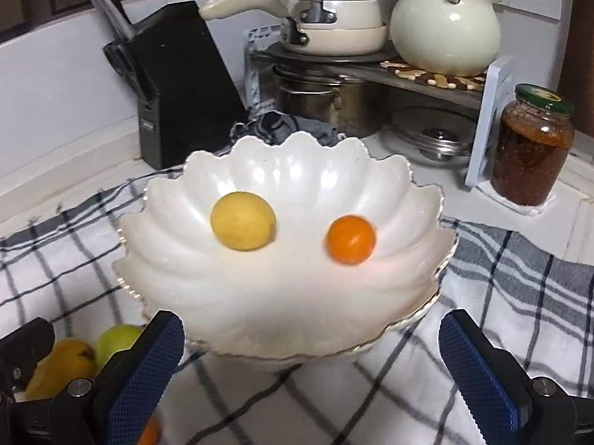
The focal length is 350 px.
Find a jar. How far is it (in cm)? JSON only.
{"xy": [535, 127], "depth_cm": 34.6}
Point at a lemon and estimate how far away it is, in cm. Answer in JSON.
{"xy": [243, 220], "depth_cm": 32.1}
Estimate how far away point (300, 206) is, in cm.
39.0
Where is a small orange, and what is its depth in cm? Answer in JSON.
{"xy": [348, 241], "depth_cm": 30.6}
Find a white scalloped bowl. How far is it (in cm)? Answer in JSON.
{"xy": [278, 305], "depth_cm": 28.5}
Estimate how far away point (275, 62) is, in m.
0.521
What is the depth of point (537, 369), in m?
0.223
